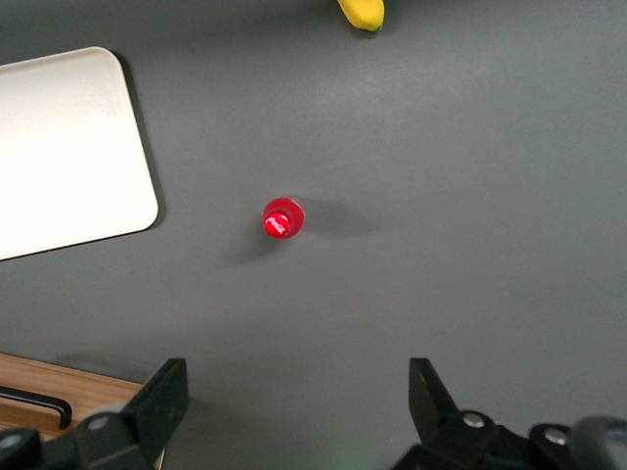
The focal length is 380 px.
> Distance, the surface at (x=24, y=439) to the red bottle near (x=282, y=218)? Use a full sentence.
The estimated distance from the red bottle near (x=282, y=218) to the surface at (x=24, y=439) is 33.6 centimetres.
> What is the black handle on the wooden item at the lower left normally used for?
It is normally used for gripping and pulling or lifting the item it is attached to.
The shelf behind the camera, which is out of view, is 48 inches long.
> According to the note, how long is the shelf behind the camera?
48 inches
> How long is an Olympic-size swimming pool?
50 metres
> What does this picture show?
A grey surface seen from above with a small red bottle, part of a white board or tray, part of a yellow item, a wooden item with a black handle, and black gripper parts at the bottom edge.
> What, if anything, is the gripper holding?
The gripper is not holding anything between its fingers.
